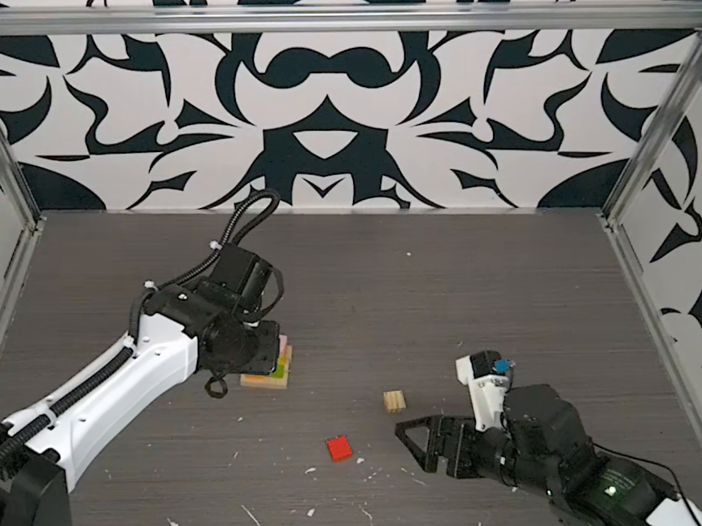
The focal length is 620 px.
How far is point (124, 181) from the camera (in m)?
1.221
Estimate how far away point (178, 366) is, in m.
0.576
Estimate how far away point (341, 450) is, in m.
0.918
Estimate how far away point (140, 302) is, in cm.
60.1
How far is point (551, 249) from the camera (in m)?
1.214
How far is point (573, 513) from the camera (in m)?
0.580
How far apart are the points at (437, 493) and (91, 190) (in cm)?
85.9
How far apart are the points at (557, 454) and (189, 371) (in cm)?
36.6
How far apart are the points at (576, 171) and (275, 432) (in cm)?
78.0
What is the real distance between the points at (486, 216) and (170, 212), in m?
0.638
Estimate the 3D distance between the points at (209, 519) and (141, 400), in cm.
39.3
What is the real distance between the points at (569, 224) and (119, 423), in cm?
102.1
